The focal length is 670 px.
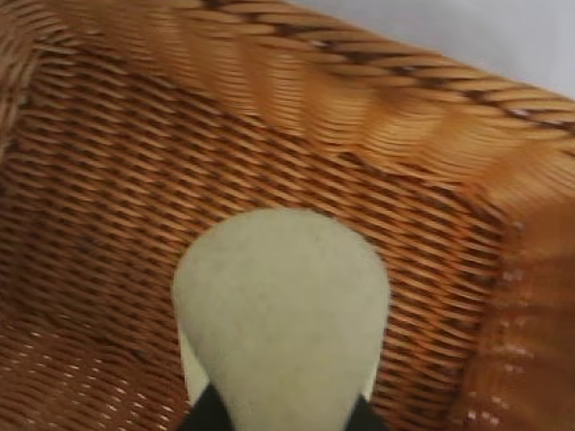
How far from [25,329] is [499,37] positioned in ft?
0.781

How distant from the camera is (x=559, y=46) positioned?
0.280m

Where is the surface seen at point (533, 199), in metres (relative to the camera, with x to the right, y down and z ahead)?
(0.090, -0.006, 0.247)

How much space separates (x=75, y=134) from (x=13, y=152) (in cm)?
2.9

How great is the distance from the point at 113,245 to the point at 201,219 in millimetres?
41

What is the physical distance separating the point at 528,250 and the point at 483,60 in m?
0.082

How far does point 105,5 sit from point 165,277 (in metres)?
0.115

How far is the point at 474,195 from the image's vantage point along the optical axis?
277mm

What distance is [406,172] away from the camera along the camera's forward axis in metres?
0.274

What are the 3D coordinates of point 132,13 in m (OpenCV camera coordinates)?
(-0.054, -0.071, 0.235)

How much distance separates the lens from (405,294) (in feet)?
0.919

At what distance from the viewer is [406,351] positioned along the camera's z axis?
0.283 m

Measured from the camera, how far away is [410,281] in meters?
0.279

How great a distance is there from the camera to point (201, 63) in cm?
25.5

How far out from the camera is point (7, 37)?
0.274 m

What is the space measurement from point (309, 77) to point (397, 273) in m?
0.097

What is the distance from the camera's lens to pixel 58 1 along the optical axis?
0.831 feet

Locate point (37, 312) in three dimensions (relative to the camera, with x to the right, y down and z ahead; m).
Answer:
(-0.114, 0.044, 0.300)
